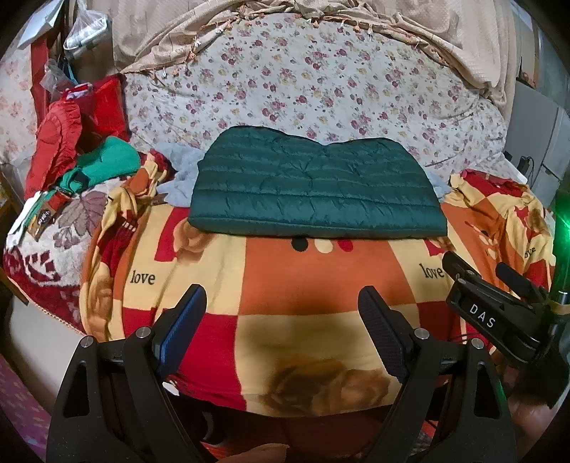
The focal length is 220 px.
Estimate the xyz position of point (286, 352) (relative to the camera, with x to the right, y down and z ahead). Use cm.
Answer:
(0.5, 14.3, 23.8)

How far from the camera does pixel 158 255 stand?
32.5 centimetres

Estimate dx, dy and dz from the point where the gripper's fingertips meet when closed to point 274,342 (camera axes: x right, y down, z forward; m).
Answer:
(-0.010, 0.097, 0.114)

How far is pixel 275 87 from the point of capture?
52.0cm

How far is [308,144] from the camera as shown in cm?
43.9

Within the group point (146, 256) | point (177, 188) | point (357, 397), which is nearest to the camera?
point (357, 397)

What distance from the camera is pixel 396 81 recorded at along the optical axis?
0.48 metres

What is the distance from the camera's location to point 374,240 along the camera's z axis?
0.38 metres

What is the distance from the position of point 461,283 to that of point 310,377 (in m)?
0.20

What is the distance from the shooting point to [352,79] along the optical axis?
49.1 cm

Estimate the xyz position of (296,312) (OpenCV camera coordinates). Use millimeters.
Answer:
(19, 102, 271)

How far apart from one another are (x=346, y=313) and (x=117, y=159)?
0.62 m

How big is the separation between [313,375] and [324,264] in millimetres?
163

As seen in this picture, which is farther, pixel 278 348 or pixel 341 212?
pixel 341 212

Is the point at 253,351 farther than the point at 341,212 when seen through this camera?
No

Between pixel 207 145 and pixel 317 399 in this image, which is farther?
pixel 207 145

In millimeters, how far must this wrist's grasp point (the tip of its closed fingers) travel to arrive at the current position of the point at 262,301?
160

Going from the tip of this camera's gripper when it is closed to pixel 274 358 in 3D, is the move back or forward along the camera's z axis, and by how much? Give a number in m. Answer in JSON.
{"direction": "forward", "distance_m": 0.103}

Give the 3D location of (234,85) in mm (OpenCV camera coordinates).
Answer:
(-140, -432, 527)

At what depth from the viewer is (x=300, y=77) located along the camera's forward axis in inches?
19.77

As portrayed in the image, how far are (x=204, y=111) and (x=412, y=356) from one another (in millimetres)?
703

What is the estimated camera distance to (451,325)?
0.26 metres

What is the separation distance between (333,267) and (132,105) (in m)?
0.81

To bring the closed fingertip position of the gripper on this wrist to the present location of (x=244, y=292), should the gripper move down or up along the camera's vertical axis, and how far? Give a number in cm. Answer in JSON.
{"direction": "down", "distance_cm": 4.4}

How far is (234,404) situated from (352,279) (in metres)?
0.26

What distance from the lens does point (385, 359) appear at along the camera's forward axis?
0.07 m

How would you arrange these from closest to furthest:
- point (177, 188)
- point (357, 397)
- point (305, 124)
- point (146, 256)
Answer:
point (357, 397) → point (146, 256) → point (177, 188) → point (305, 124)
